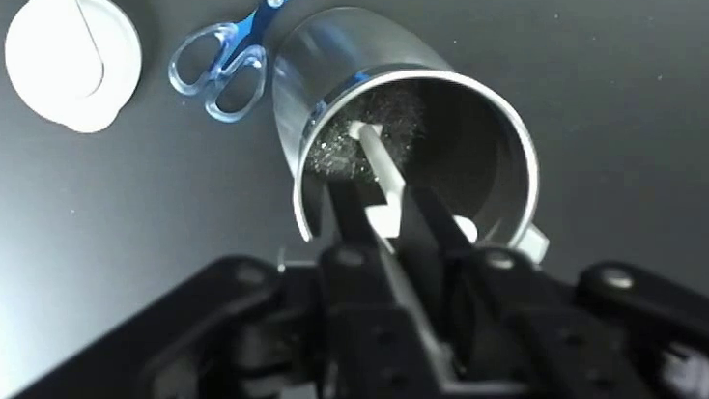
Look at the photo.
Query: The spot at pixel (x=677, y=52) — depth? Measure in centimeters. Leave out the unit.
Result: 49.2
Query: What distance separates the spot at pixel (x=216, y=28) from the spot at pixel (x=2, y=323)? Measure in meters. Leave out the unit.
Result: 0.270
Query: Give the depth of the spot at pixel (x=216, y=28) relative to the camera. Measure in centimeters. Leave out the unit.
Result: 44.7
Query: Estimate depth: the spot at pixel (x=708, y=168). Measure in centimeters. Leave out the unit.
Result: 52.2
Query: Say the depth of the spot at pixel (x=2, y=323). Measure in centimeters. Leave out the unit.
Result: 50.0
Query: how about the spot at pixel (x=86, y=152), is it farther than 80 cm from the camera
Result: Nope.
